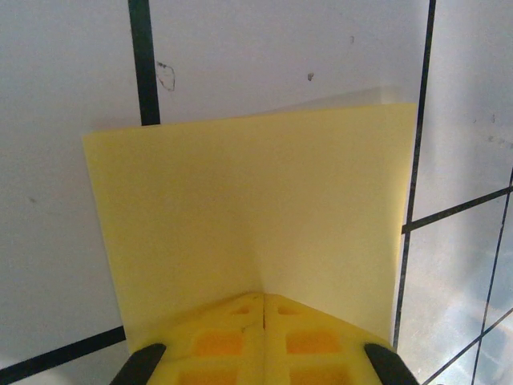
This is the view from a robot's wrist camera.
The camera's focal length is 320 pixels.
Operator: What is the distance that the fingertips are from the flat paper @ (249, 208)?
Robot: 0.032m
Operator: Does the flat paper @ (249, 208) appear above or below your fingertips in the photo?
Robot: above
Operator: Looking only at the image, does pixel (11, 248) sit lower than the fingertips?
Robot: no
